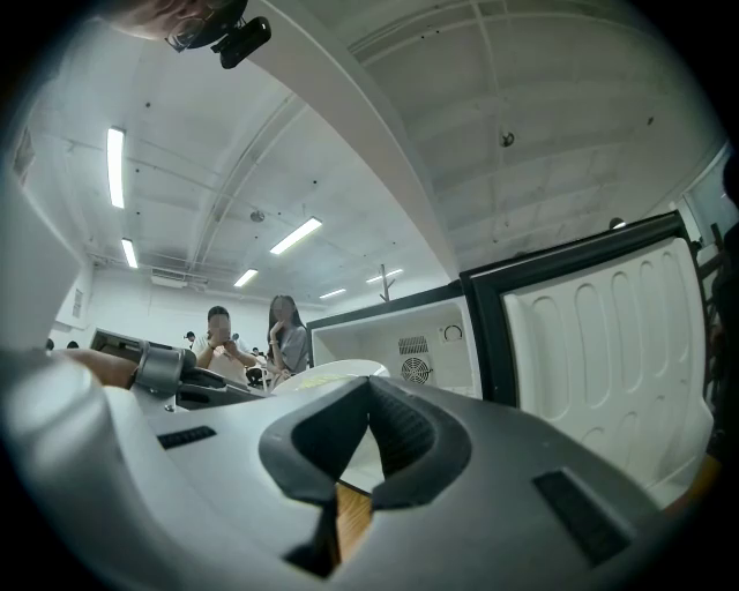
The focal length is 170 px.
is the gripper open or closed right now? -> closed, tips touching
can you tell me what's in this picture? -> a fisheye view past a grey and black gripper shows a small fridge with its door open, a round white dish, and people in a bright white room with ceiling lights.
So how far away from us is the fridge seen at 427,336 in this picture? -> Around 1.5 feet.
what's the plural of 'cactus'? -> cacti or cactuses
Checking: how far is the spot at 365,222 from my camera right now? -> Around 12.1 feet.
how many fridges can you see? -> just one
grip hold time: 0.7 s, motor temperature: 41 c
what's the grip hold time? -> 0.7 s
